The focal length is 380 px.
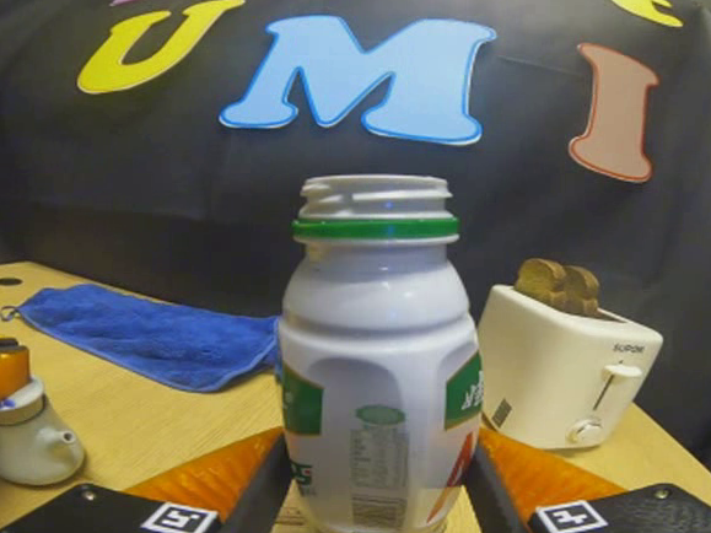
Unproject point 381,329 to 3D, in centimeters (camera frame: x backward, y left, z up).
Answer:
(-8.7, -0.6, -1.7)

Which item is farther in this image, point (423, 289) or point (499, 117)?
point (499, 117)

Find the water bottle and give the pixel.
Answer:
[377,381]

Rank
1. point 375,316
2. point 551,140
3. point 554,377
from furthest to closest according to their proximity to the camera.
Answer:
point 551,140, point 554,377, point 375,316

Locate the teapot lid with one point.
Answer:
(11, 402)

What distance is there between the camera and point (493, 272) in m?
0.50

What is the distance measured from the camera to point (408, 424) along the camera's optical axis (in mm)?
87

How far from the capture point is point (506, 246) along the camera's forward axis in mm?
487

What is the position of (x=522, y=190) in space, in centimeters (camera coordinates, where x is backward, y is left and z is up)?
(-47.0, -23.1, 12.6)

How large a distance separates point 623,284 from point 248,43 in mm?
722

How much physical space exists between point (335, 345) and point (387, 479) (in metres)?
0.05

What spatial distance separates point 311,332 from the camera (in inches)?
3.66

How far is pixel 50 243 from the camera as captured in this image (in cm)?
55.4

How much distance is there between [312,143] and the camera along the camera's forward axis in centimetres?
49.0

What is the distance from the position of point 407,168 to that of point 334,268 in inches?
16.78

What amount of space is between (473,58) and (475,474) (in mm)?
572

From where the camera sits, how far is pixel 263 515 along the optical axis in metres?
0.09

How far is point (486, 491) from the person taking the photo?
0.09 meters

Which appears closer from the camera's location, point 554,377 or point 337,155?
point 554,377
